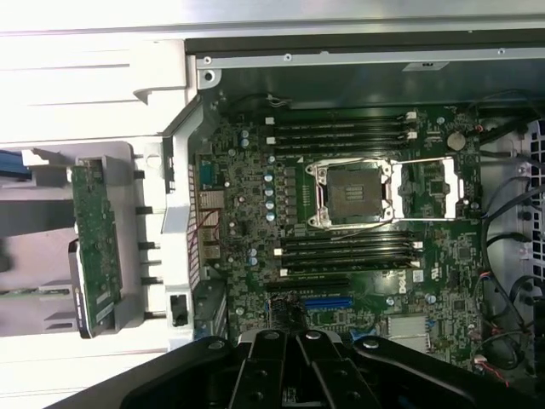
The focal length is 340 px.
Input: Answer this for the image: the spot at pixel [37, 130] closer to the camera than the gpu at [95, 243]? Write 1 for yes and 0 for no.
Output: 0
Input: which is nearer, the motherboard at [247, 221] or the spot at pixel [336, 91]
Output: the spot at pixel [336, 91]
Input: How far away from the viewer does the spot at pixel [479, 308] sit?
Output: 14.6 in
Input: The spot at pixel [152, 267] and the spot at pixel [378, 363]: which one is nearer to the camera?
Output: the spot at pixel [378, 363]
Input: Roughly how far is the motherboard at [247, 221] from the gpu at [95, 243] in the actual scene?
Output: 5.8 in
